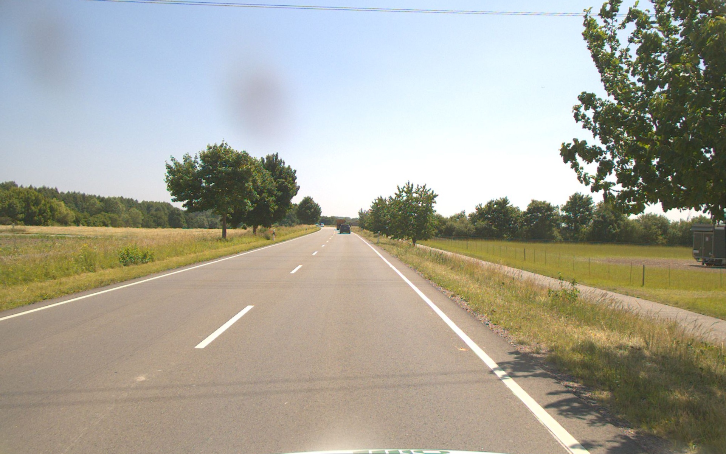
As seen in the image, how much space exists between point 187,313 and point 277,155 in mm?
66441

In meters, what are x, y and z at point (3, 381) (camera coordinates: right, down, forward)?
(-3.53, 1.46, 5.89)

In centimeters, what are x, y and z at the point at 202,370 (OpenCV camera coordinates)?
(-176, 148, 643)

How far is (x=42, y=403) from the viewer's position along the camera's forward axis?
17.4 ft

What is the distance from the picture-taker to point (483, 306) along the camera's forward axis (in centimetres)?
1150

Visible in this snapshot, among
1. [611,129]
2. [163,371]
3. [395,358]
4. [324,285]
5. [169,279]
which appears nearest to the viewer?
[163,371]

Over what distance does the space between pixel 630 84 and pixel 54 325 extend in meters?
8.85

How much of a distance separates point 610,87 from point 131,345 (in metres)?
6.87

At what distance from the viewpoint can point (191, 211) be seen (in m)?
43.0

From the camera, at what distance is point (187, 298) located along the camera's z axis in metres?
12.5

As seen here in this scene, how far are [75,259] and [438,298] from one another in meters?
11.6

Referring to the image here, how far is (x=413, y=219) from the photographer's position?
5152cm

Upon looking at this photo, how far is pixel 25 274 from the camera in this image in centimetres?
1527

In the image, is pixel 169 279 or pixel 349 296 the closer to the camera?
pixel 349 296

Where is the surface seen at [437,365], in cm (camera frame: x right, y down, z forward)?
(75, 150, 673)

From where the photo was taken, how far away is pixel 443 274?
2009cm

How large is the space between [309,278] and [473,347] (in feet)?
33.5

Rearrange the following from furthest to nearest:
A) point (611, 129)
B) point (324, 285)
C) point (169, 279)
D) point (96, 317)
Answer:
point (169, 279) > point (324, 285) > point (96, 317) > point (611, 129)

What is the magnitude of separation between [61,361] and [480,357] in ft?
15.4

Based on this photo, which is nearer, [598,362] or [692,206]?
[598,362]

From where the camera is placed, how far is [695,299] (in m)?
23.1

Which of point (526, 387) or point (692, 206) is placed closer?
point (526, 387)

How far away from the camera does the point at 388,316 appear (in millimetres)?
10425
